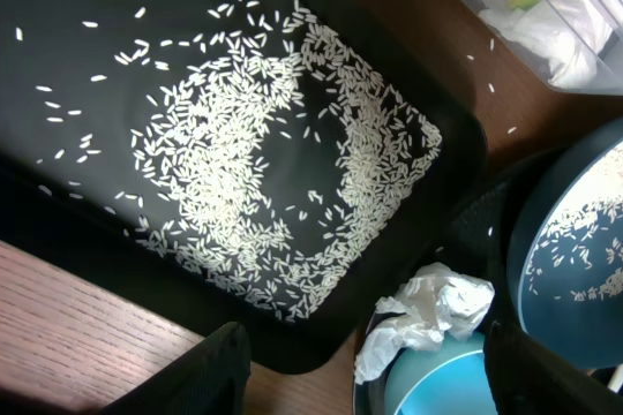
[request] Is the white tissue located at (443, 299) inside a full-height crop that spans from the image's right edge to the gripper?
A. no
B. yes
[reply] B
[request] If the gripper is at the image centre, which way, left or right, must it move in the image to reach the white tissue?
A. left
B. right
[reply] B
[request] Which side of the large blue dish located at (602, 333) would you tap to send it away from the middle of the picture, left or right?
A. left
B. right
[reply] A
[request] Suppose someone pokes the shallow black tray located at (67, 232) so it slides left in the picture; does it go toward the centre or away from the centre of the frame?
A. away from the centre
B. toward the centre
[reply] A
